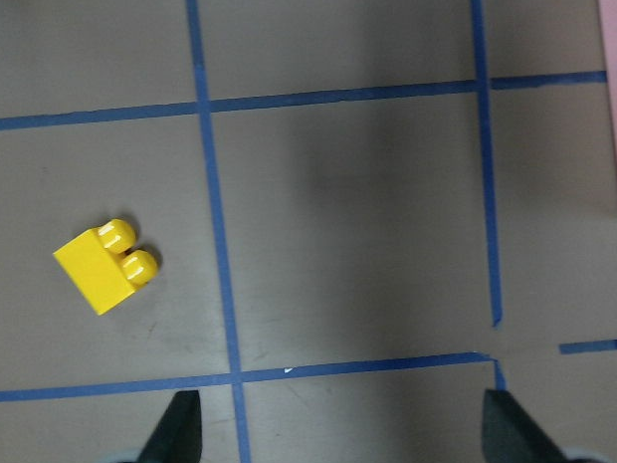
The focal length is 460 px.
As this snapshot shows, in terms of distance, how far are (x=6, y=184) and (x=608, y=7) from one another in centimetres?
54.0

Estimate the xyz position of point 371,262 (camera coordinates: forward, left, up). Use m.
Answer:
(0.413, -0.057, -0.028)

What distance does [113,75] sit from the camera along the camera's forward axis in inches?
15.43

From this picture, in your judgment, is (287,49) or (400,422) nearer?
(287,49)

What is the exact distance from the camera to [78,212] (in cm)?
40.3

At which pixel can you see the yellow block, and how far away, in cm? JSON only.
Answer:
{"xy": [105, 266], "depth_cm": 37.7}

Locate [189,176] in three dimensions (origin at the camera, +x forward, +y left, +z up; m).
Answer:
(0.402, 0.103, 0.048)

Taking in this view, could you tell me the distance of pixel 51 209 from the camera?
0.402 metres

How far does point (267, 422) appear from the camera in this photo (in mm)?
424

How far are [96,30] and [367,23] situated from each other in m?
0.229

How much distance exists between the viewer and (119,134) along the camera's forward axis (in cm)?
39.7

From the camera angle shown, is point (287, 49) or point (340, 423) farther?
point (340, 423)

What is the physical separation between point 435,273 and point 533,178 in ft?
0.395

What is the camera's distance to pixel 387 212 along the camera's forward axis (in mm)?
409

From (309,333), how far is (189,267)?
4.84 inches

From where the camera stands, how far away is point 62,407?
41.8 centimetres

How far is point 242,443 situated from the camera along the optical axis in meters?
0.425
